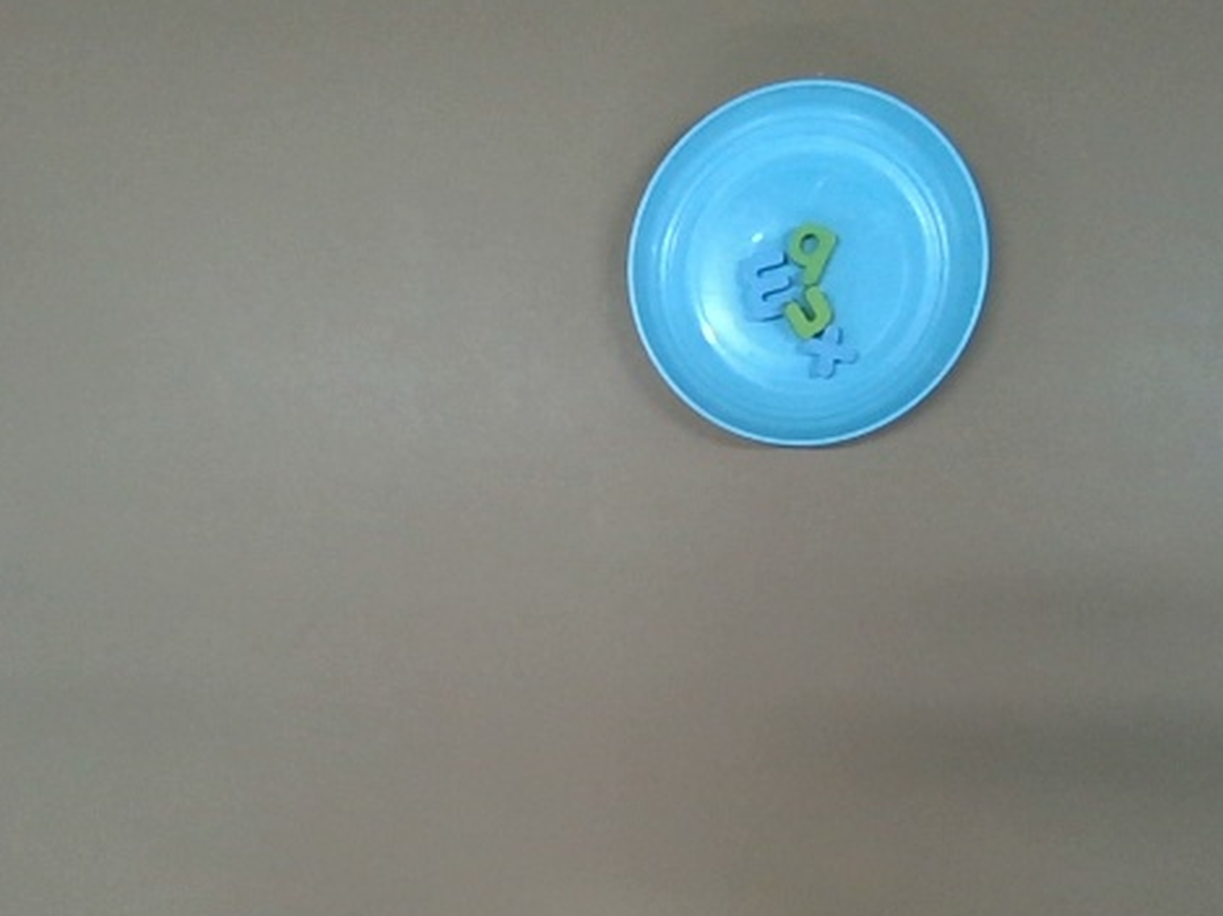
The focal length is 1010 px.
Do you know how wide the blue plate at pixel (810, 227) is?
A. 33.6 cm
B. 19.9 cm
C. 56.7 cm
B. 19.9 cm
